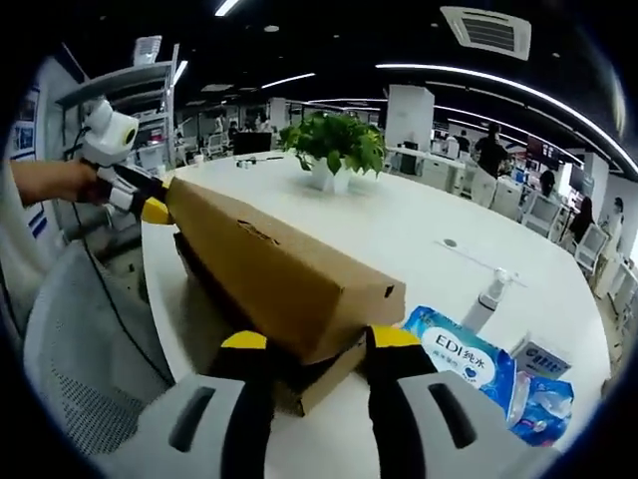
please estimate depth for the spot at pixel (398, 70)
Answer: approximately 3537 millimetres
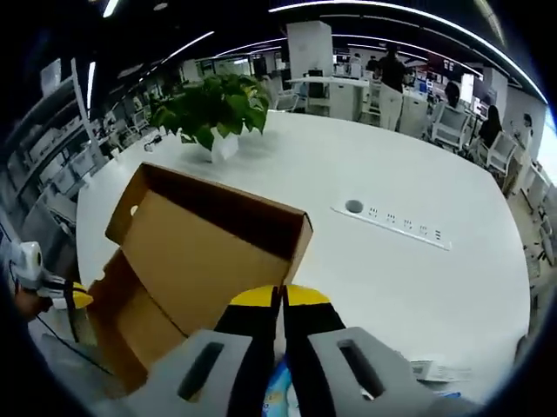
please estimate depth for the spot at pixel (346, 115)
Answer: approximately 2566 millimetres
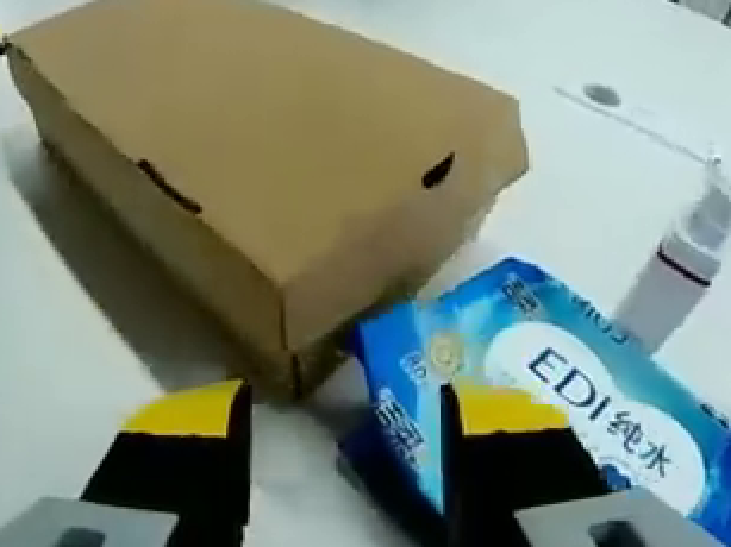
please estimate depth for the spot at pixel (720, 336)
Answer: approximately 242 millimetres
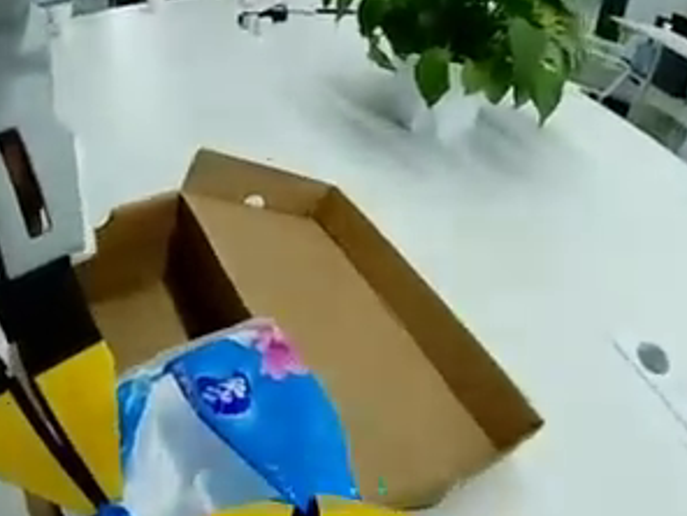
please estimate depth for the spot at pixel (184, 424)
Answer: approximately 138 millimetres
